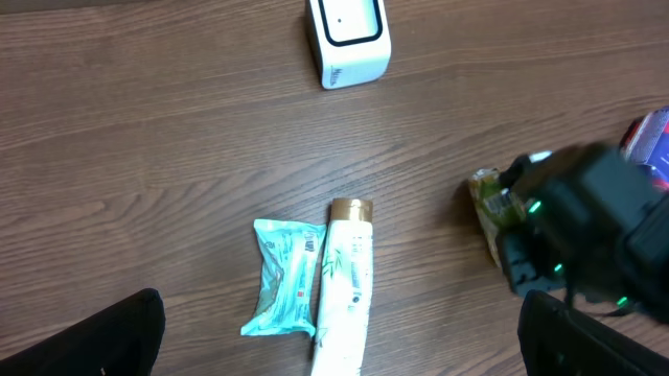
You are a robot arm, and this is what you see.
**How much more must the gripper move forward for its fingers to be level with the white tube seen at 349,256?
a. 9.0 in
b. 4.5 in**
a. 9.0 in

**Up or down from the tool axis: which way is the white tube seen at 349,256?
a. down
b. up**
a. down

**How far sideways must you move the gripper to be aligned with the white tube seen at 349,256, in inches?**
right: 0.6 in

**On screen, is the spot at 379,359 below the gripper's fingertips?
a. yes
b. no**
a. yes

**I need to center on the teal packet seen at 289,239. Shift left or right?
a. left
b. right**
a. left

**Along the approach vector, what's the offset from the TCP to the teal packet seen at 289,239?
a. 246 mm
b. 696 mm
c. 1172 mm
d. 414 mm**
a. 246 mm

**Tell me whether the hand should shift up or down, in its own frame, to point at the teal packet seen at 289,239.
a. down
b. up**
a. down

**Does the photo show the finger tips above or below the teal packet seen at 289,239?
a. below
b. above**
a. below

